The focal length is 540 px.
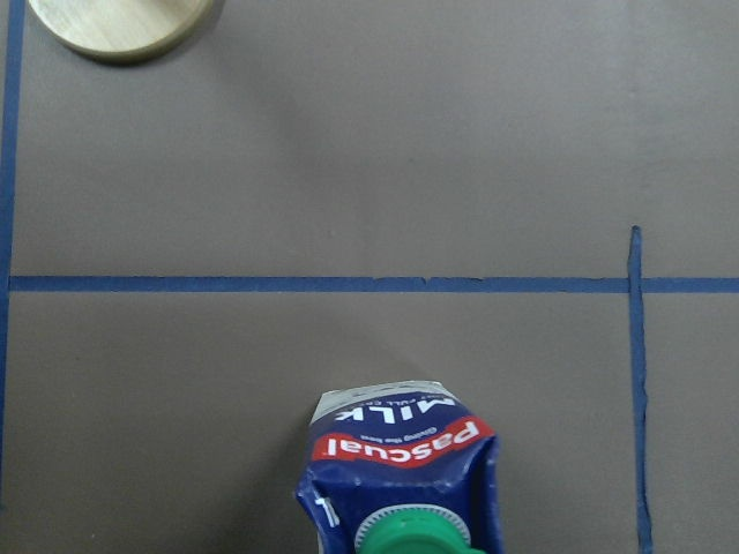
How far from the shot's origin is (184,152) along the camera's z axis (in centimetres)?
33.8

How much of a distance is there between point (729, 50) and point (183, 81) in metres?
0.352

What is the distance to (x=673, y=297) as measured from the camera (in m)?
0.335

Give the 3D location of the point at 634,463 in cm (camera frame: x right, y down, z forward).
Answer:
(16.3, 11.3, 32.9)

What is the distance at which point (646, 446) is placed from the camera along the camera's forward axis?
0.330m

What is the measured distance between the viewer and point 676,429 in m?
0.330

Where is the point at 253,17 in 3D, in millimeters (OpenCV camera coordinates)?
(-75, -168, 344)

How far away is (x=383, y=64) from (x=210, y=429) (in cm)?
25.4

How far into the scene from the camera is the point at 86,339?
1.087 feet

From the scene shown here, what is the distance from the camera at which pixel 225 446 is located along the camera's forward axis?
328mm

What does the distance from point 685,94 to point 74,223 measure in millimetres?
396

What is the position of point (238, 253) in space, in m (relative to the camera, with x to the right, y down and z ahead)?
(-0.082, -0.016, 0.335)

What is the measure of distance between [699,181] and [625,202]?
0.050 metres

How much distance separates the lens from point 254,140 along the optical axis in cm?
33.9

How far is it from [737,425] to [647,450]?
0.192ft

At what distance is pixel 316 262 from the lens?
0.335m

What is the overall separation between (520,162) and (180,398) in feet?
0.847

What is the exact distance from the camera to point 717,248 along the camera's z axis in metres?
0.336
